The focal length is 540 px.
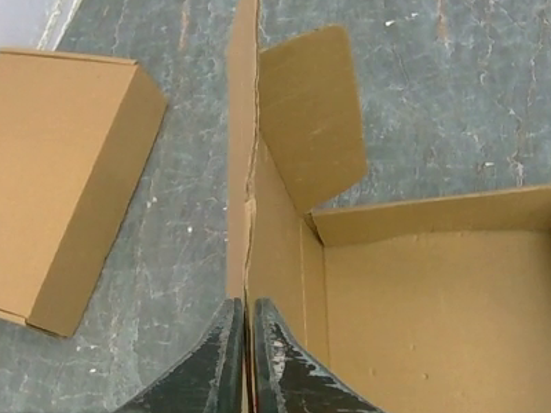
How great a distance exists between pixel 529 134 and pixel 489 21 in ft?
0.407

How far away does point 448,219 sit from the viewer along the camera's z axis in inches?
16.62

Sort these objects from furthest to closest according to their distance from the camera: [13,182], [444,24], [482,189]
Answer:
[444,24] > [13,182] > [482,189]

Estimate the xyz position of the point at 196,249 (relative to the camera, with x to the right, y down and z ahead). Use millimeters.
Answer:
(-72, 40, 483)

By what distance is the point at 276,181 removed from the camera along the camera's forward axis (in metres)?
0.324

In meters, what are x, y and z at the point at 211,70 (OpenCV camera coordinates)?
(-0.067, -0.140, 0.565)

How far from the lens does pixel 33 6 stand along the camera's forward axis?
2.025ft

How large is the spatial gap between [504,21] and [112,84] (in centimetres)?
36.6

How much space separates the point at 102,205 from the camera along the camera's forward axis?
486mm

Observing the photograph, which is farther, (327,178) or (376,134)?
(376,134)

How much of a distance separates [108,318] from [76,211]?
101 millimetres

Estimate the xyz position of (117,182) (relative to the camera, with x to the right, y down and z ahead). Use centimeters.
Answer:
(-14.8, -2.2, 50.0)

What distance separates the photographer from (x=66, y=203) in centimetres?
46.0

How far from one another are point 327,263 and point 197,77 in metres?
0.249

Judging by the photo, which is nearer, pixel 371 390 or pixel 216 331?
pixel 216 331

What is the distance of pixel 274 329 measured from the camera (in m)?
0.114

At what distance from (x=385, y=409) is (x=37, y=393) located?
302mm

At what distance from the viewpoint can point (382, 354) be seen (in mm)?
408

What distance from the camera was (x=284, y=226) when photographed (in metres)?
0.334

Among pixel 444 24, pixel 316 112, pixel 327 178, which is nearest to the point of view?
pixel 316 112

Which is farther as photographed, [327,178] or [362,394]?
[362,394]

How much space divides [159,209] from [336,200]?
0.168 metres

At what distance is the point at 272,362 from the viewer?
96 mm
